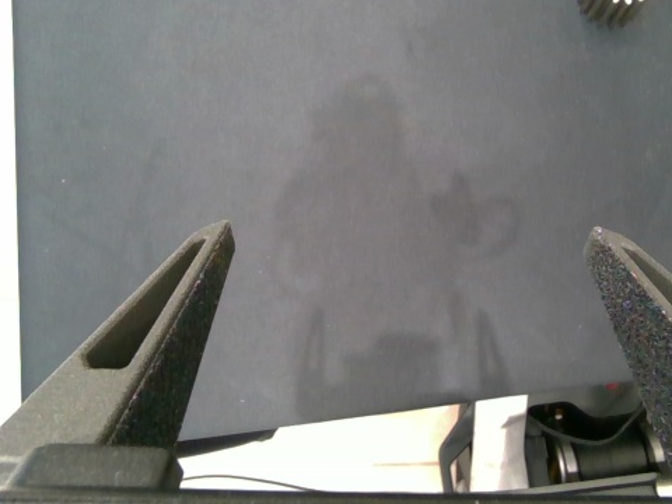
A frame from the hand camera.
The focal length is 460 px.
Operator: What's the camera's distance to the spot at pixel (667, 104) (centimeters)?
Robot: 29.6 cm
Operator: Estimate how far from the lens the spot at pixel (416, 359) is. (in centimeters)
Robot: 29.2 cm
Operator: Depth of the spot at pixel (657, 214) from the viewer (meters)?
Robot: 0.287 m
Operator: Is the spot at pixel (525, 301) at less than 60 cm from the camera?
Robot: yes
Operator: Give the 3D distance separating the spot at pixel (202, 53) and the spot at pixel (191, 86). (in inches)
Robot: 1.0 in
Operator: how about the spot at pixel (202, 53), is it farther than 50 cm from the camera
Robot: no
